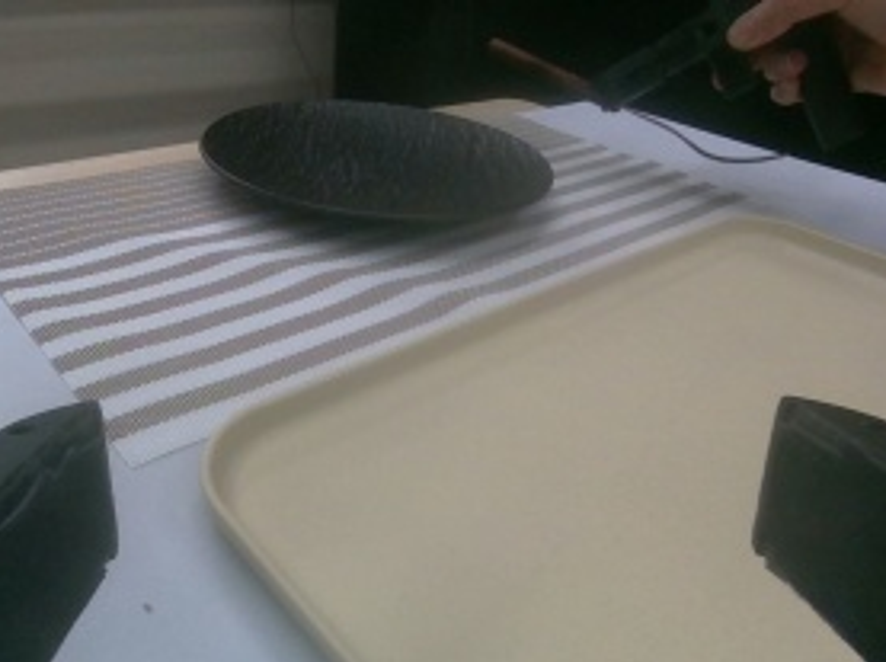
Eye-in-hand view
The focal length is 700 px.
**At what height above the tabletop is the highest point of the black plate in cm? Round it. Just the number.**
2

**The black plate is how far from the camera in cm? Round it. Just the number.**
44

